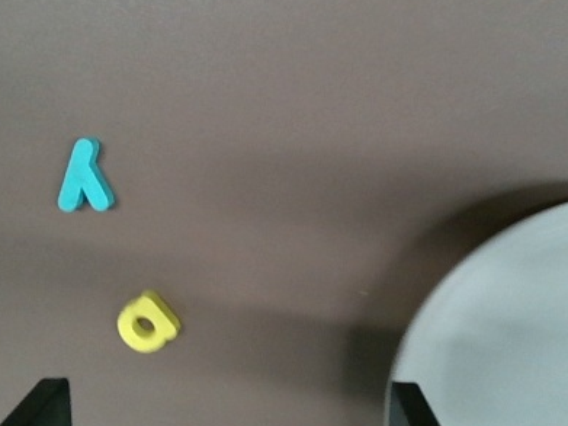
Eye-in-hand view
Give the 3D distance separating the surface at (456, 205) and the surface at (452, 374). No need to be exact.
0.08 m
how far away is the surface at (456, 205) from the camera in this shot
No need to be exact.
0.25 m
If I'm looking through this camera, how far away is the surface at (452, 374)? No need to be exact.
0.27 m
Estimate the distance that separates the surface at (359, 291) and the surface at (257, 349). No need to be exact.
0.06 m
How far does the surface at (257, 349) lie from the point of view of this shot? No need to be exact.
0.28 m
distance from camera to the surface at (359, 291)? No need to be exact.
0.27 m
